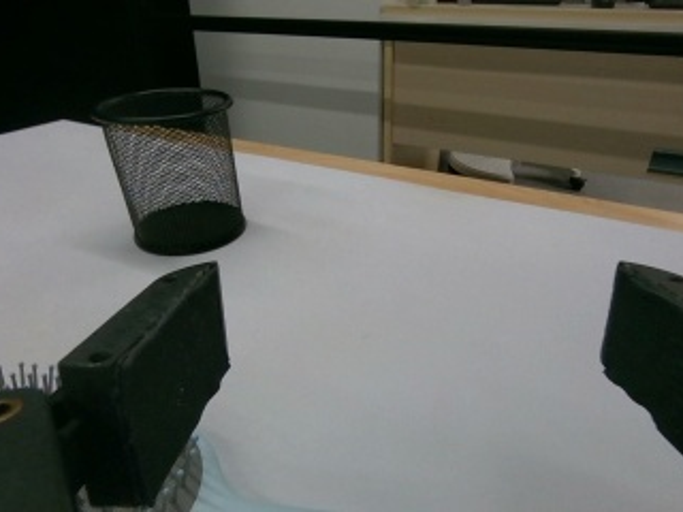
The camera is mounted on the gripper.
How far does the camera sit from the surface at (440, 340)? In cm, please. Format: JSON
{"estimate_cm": 25}

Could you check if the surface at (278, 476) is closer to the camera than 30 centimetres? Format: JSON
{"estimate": true}

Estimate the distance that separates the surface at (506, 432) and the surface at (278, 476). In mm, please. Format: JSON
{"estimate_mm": 97}

